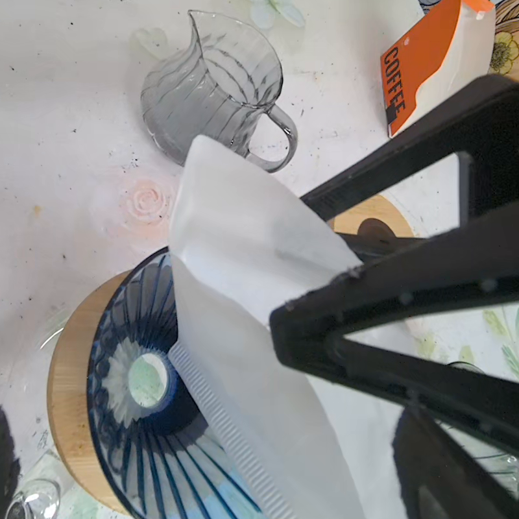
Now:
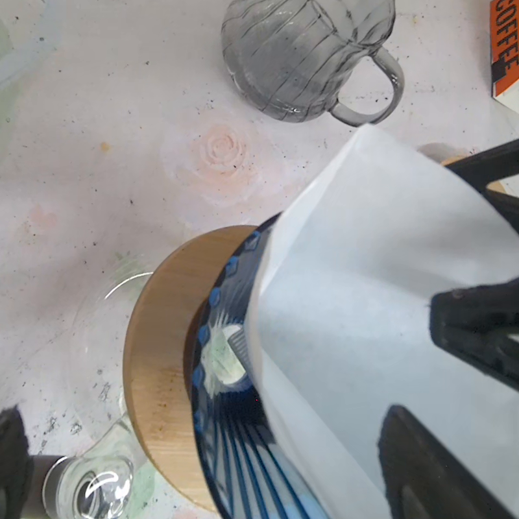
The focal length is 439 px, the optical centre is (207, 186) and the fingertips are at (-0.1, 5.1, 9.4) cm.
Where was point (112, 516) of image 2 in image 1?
out of view
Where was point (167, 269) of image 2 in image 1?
[83, 309]
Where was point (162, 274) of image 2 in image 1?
[78, 313]
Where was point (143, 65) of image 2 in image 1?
[71, 132]
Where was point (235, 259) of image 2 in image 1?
[123, 289]
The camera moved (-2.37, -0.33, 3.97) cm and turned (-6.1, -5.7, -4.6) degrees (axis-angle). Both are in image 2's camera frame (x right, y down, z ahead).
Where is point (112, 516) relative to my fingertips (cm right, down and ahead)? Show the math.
In image 1: out of view, so can't triangulate
Depth ≈ 15.4 cm
Right of the camera ≈ -3.3 cm
Down from the camera ≈ 10.9 cm
Offset = (right, down, depth) − fingertips = (-3.3, 10.9, 15.4) − (-0.1, 5.1, 9.4) = (-3.2, 5.8, 6.0) cm
Between the fingers? no
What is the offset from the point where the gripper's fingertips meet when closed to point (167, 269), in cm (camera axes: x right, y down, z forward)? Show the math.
In image 1: (83, 309)
Lens distortion: small
Without the rotation = (83, 309) rotated by (6.1, 5.7, 4.6) degrees = (124, 250)
Shift in x = 124 − 167 = -43 px
Pixels from centre = 124 − 207 = -83 px
Depth = (focal length × move right − pixels from centre × move ahead) ÷ shift = (439 × (-2.37) − (-83) × 3.97) ÷ (-43) = (-1040.43 − (-329.51)) ÷ (-43) = -710.92 ÷ (-43) = 16.5 cm
Right of the camera ≈ -1.5 cm
Down from the camera ≈ 2.9 cm
Offset = (right, down, depth) − fingertips = (-1.5, 2.9, 16.5) − (-0.1, 5.1, 9.4) = (-1.4, -2.2, 7.1) cm
Between the fingers? no
